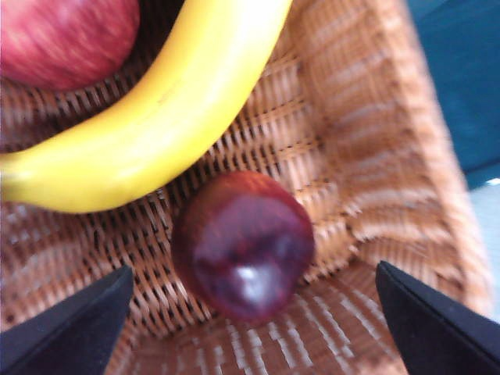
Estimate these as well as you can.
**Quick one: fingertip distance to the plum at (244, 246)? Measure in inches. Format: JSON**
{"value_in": 0.5}

